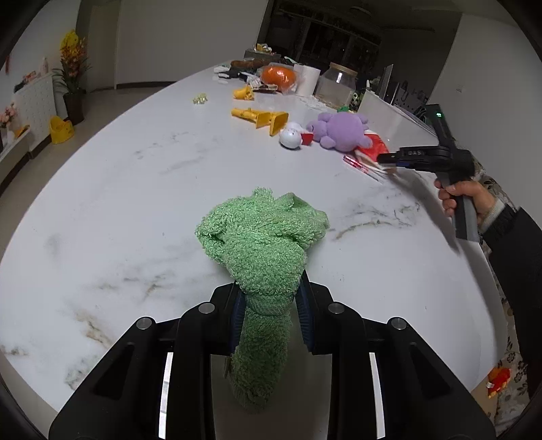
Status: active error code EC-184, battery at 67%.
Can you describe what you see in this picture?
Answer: I see a long white marbled countertop with a green cloth between black gripper fingers, a purple plush toy and other colourful items farther back, and a person's hand holding a black device on the right.
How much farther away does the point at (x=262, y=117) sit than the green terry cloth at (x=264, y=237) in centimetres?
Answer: ~20.9 centimetres
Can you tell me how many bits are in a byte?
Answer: Eight bits
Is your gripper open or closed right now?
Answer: It is closed around something soft.
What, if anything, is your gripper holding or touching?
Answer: My gripper is holding a green fluffy cloth.
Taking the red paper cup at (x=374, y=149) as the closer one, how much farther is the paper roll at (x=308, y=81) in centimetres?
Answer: ~22.3 centimetres
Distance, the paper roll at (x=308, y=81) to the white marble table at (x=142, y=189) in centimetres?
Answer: ~59.4 centimetres
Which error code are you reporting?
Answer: EC-184
